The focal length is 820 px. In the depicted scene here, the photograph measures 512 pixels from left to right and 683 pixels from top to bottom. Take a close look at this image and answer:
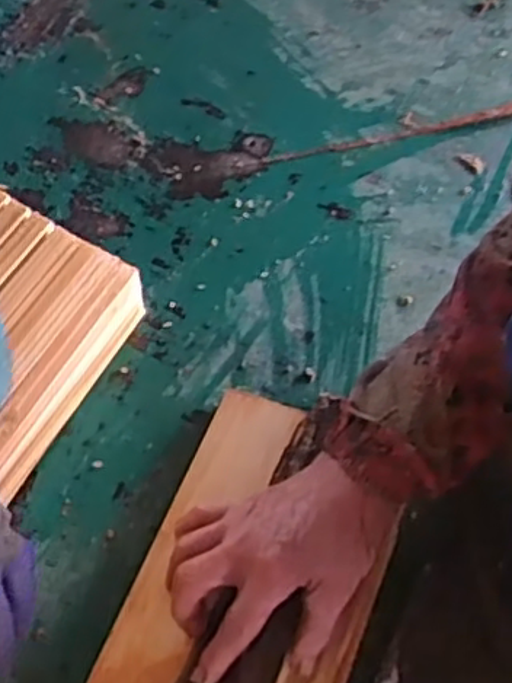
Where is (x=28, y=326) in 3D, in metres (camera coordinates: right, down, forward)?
(-0.170, -0.011, 0.604)

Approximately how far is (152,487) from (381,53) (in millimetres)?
483

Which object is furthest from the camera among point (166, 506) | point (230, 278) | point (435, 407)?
point (230, 278)

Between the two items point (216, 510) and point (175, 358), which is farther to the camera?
point (175, 358)

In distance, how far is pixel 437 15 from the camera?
0.83 m

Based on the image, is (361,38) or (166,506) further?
(361,38)

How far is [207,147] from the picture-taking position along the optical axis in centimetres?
77.0

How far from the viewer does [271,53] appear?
2.684 feet

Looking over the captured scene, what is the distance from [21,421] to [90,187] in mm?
264

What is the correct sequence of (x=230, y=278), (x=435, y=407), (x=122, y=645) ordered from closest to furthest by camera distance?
(x=435, y=407)
(x=122, y=645)
(x=230, y=278)

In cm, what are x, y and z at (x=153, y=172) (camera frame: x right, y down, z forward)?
(-9.6, -15.9, 75.7)

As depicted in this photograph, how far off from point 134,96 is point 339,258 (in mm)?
266

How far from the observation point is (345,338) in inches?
27.01

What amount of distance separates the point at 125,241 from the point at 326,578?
0.36m

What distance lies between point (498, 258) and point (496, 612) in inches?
11.24

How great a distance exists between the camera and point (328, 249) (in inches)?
28.51

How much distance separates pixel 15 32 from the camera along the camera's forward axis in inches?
32.61

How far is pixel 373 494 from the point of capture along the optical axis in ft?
1.66

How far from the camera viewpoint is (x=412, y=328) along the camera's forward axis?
0.69m

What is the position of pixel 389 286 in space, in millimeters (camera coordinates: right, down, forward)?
(113, -48, 707)

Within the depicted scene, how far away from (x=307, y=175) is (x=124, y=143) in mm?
178

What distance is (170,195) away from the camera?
0.75 m

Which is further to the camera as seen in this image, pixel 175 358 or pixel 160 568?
pixel 175 358
